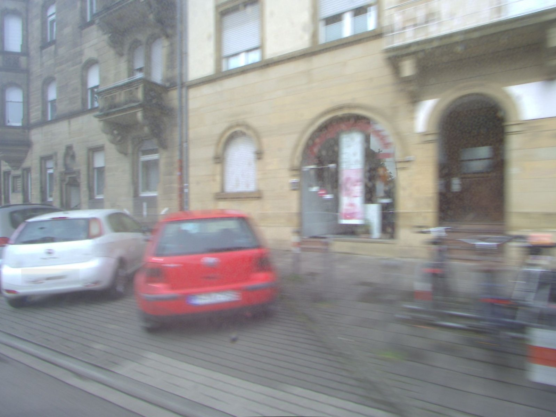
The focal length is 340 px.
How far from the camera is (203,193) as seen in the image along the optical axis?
11486 millimetres

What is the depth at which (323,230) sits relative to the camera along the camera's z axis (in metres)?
11.2

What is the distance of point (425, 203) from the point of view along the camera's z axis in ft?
25.5

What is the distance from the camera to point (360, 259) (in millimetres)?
8148

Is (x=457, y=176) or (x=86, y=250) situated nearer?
(x=86, y=250)

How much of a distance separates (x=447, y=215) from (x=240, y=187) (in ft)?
20.7

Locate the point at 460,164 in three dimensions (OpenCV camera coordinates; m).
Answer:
(5.34, -1.22, 9.91)

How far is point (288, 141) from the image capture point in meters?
9.74

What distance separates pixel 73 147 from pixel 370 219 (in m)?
14.2

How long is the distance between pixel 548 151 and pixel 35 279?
9.28 meters

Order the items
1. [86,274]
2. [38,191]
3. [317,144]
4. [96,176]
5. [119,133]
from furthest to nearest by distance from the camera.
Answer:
[38,191] → [96,176] → [119,133] → [317,144] → [86,274]

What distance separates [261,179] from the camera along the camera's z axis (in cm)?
1024

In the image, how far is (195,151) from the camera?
1174cm

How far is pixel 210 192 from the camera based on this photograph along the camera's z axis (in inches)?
447

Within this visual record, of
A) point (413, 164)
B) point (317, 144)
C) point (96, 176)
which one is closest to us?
point (413, 164)

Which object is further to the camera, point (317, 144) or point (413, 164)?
point (317, 144)

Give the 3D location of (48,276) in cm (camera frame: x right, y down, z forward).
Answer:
(-347, 99, 521)

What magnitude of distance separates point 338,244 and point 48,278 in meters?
6.27

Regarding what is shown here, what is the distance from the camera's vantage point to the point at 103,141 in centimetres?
1459

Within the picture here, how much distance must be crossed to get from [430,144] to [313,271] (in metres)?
3.88

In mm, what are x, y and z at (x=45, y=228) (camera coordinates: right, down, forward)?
(-3837, 321, 5704)

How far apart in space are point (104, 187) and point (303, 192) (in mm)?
10405

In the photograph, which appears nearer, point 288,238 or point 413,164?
point 413,164
